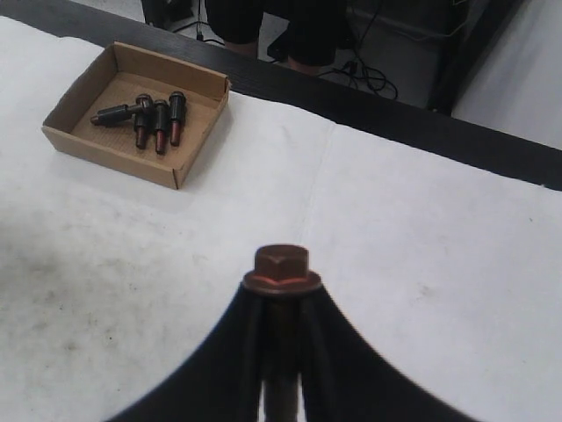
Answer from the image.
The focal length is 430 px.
Taking the bolt @ (282,264) as the reference, how far behind it is the surface at (300,109) in depth (m)? Return JSON. -> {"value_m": 0.454}
What's the depth of the surface at (180,339) in this frame (m)? Return JSON. -> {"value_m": 0.400}
What is the depth value of the surface at (289,83) (m)? Return JSON. -> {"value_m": 0.592}
Please tell me the depth of the surface at (93,120) as seen from the camera. (in m) Return JSON. -> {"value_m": 0.508}
Distance from the bolt @ (282,264) to the surface at (289,83) (m)? Return JSON. -> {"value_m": 0.508}
In this photo, does the surface at (140,130) lie less than 0.72 meters from the point the shot was taken from? Return JSON. -> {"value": true}
Identify the one closer to the camera: the surface at (466,110) or the surface at (307,213). Return JSON. -> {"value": "surface at (307,213)"}
